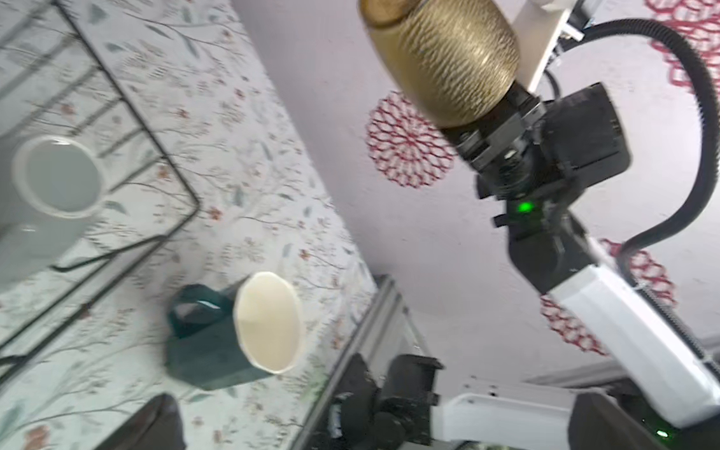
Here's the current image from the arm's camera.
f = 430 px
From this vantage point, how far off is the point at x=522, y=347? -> From the viewpoint of this photo, the point at x=522, y=347 is 82.8 centimeters away.
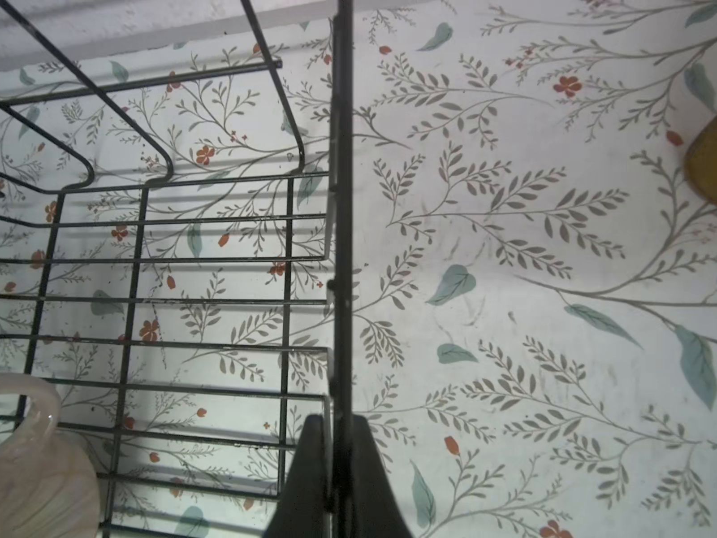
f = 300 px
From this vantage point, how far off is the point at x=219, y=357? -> From the viewpoint of this photo, the point at x=219, y=357 is 20.5 centimeters away.
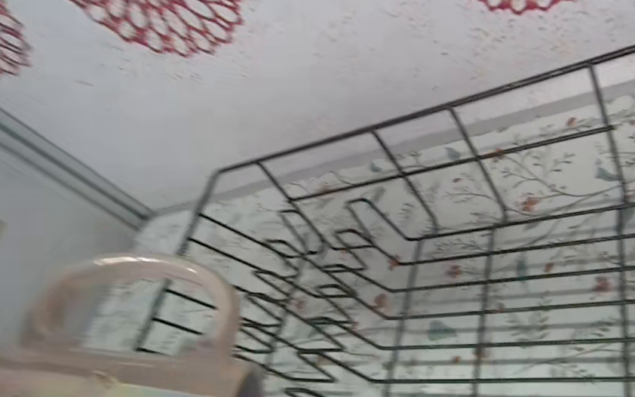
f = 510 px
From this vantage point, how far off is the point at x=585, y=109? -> From the viewpoint of this photo, the point at x=585, y=109 is 44.2 centimeters away.
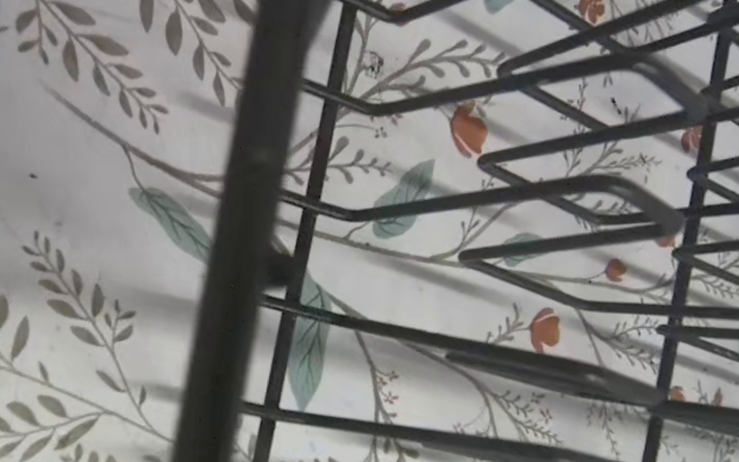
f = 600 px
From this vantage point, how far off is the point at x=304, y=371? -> From the viewpoint of this photo, the point at x=304, y=371 is 17.9 centimeters away.
